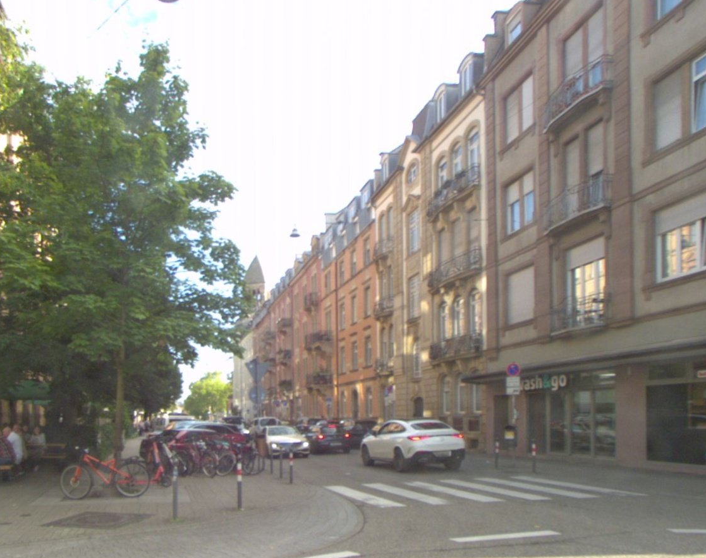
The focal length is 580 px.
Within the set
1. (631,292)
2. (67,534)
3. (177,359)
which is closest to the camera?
(67,534)

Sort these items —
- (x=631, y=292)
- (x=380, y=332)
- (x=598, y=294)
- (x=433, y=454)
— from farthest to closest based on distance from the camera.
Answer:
(x=380, y=332) > (x=598, y=294) > (x=631, y=292) > (x=433, y=454)

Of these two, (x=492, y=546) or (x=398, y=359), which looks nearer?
(x=492, y=546)

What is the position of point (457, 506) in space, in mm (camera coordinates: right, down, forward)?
(1972, 4295, 10811)

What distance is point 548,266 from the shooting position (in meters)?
22.3

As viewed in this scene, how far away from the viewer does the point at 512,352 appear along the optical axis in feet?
78.2

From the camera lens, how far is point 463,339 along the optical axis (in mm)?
27275

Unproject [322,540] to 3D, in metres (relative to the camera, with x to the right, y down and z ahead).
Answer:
(-0.41, 3.64, 7.62)

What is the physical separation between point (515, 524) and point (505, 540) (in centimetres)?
106

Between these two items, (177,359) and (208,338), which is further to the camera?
(177,359)

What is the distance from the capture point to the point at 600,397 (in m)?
19.3

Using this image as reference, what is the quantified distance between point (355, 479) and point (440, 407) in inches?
546

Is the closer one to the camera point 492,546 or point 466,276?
point 492,546

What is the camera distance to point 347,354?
144ft

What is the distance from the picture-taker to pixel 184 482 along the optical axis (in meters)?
13.9

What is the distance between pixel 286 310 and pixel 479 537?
59.5 metres

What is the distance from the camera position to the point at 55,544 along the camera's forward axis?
6.56 metres

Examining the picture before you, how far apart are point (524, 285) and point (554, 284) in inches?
83.1

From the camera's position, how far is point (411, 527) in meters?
8.68

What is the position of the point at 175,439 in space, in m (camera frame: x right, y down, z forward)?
(-5.65, 4.96, 17.18)

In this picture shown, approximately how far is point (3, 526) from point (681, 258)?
57.5ft

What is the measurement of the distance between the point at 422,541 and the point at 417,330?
24.9 metres

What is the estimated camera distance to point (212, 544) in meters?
7.16
